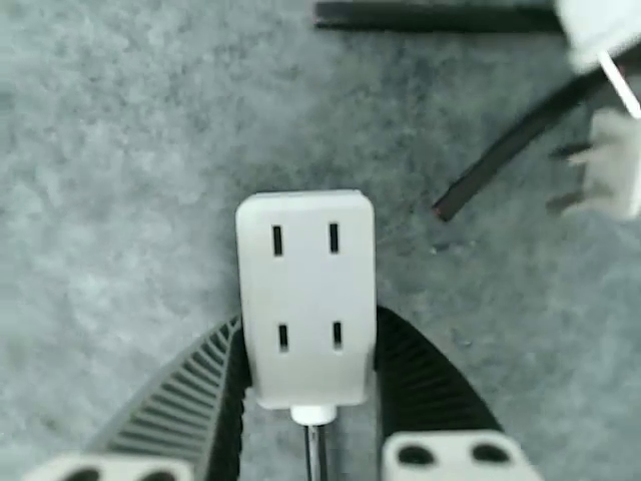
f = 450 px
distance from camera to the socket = 9.3 cm
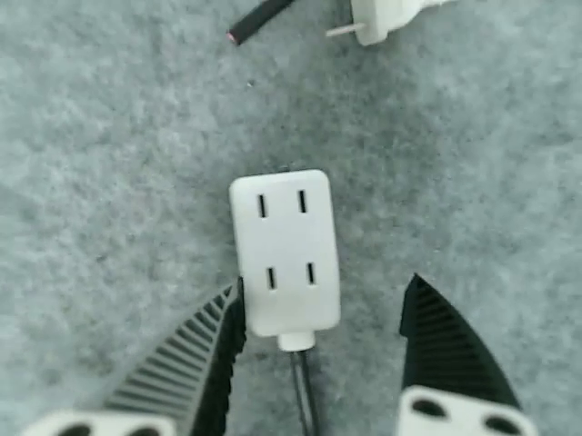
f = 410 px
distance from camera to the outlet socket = 12.5 cm
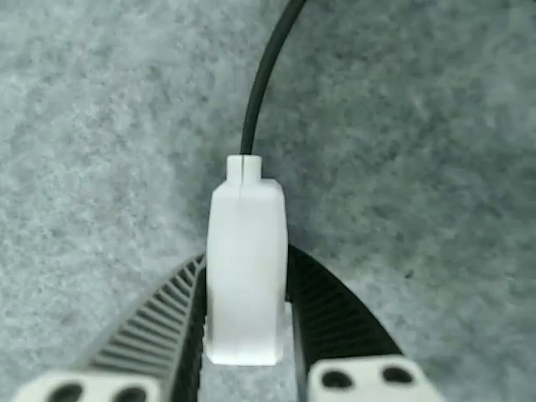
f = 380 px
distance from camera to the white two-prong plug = 10.0 cm
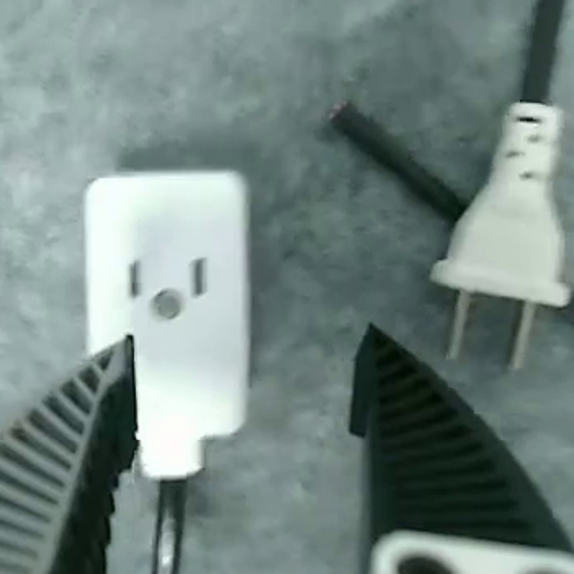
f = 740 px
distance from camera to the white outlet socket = 12.9 cm
